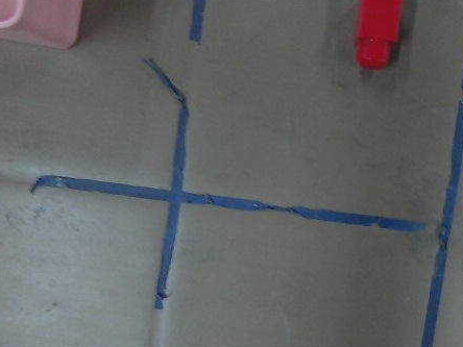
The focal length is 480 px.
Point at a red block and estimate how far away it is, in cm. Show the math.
Position in the image: (376, 36)
Endpoints: (358, 28), (398, 33)
Apparent span = sqrt((398 - 358)^2 + (33 - 28)^2) = 40 px
Real span: about 3.2 cm
Depth = focal length * real span / apparent span = 480 * 3.2 / 40 = 38.4 cm
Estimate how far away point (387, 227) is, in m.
0.426
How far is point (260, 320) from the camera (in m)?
0.430
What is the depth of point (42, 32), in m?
0.357
